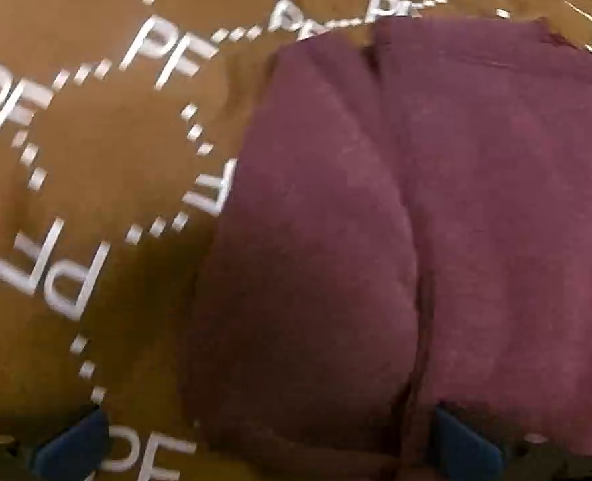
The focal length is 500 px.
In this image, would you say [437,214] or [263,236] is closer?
[263,236]

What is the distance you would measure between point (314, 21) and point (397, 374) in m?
0.182

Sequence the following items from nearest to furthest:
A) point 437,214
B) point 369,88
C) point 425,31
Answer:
point 437,214, point 369,88, point 425,31

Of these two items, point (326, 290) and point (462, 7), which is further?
point (462, 7)

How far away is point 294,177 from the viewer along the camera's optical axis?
180mm

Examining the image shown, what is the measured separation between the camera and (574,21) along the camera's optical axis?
0.868 ft

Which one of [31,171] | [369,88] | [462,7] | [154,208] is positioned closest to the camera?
[31,171]

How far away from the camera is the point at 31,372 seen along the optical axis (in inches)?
5.16

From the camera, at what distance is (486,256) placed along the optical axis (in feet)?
0.610

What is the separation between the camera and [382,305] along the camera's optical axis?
16.2 cm

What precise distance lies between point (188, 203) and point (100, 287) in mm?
46

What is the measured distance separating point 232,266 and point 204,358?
0.107 ft

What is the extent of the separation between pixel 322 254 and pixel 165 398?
0.232 feet

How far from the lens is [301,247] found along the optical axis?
16.9 centimetres

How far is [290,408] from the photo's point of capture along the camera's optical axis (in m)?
0.153

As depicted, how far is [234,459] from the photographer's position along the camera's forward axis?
0.481 ft

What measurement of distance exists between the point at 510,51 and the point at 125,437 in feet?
0.860

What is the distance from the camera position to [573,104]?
23.1 cm

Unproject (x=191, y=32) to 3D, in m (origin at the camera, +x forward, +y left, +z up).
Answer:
(0.203, 0.044, 0.093)

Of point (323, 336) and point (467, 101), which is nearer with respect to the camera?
point (323, 336)

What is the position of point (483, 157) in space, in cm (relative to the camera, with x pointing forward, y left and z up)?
(20.9, -8.4, 3.8)

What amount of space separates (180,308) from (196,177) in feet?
0.169

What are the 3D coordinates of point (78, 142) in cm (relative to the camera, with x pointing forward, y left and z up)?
(16.4, 7.7, 3.7)
